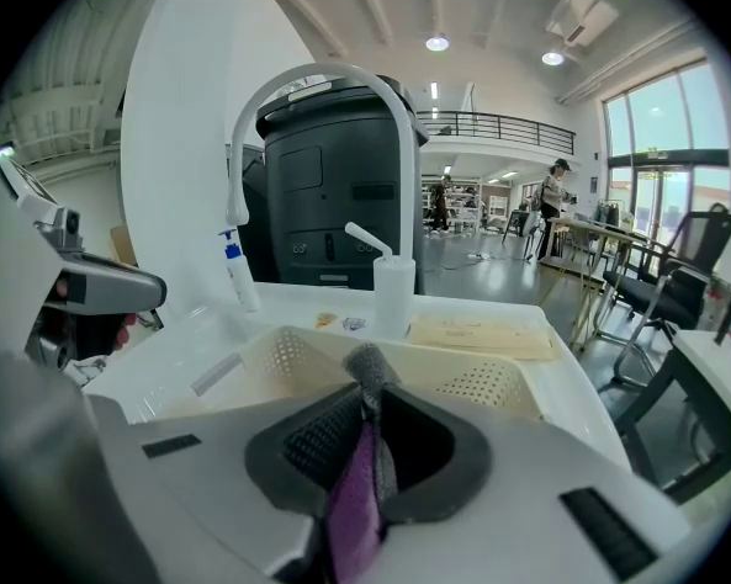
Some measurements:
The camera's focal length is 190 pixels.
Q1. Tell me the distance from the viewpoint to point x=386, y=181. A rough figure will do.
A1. Looks like 18 in.

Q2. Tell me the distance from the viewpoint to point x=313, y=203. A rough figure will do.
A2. Looks like 21 in.

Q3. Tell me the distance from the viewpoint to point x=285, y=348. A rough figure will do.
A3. Looks like 11 in.

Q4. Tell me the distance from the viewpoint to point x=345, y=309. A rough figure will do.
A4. Looks like 13 in.

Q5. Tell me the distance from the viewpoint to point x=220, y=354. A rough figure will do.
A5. Looks like 12 in.

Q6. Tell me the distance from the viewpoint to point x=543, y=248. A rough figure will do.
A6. Looks like 82 in.

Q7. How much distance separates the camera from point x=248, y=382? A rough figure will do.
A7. I'd say 8 in.

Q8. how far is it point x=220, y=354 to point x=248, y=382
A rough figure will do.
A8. 6 in

